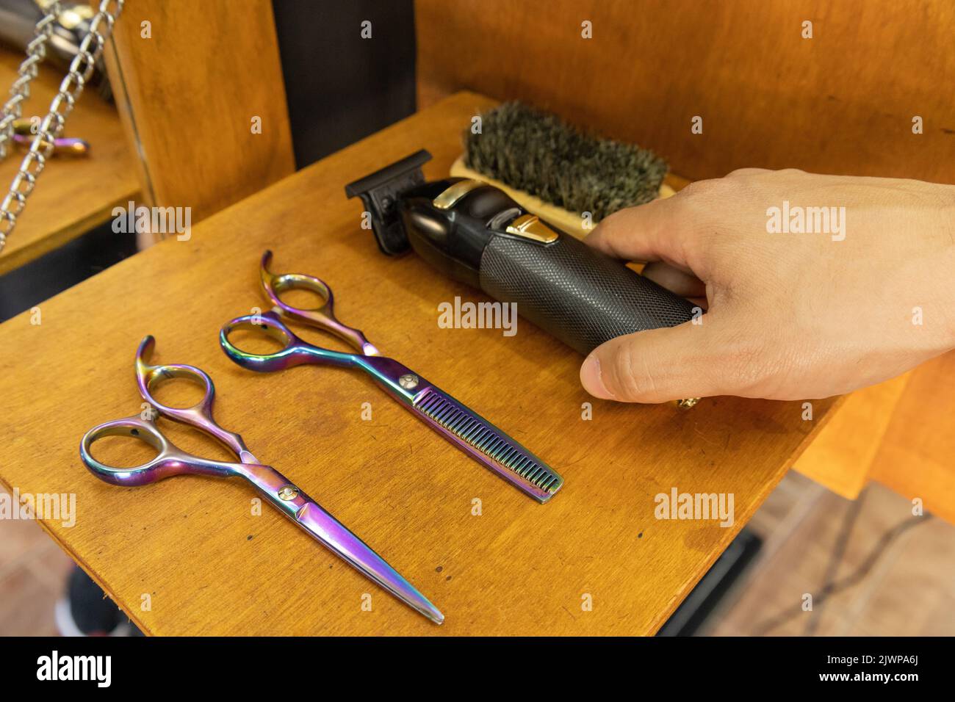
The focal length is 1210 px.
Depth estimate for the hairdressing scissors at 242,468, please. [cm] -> 45.2 centimeters.
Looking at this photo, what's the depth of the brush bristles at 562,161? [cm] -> 57.9 centimeters.
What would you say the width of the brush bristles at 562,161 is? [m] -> 0.038 meters.
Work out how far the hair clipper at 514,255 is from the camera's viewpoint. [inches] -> 19.7 inches.
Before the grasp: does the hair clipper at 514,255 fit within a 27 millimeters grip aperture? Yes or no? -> No.
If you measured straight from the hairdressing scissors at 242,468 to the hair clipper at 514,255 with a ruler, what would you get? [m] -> 0.141 meters.
